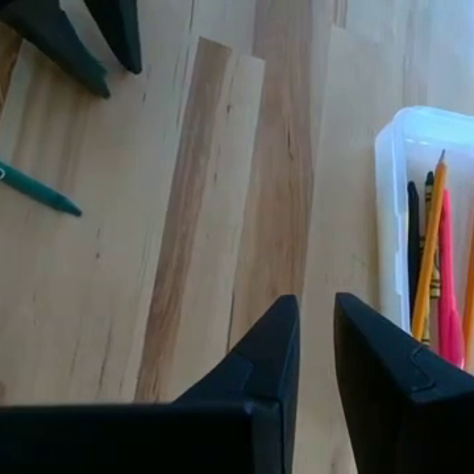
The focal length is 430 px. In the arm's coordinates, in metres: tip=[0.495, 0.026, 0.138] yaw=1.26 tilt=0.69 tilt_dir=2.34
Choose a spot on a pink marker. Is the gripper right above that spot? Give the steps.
Pink marker: pixel (449, 303)
Going straight down, the gripper lands at: (199, 325)
Offset right in the picture: about 0.162 m
Offset up in the picture: about 0.016 m
Picture right, in the arm's axes = (cos(yaw), sin(yaw)) = (cos(1.26), sin(1.26)) = (0.306, 0.952)
Picture up, in the arm's axes = (-sin(yaw), cos(yaw)) = (-0.952, 0.306)
Move = offset right * picture right + offset up * picture up = 0.162 * (0.306, 0.952) + 0.016 * (-0.952, 0.306) = (0.034, 0.159) m
Target = tip + move = (0.495, 0.026) + (0.034, 0.159) = (0.529, 0.185) m
Length of the move = sqrt(0.034^2 + 0.159^2) = 0.163 m
Lined up (within 0.02 m)? 0.163 >= 0.02, so no
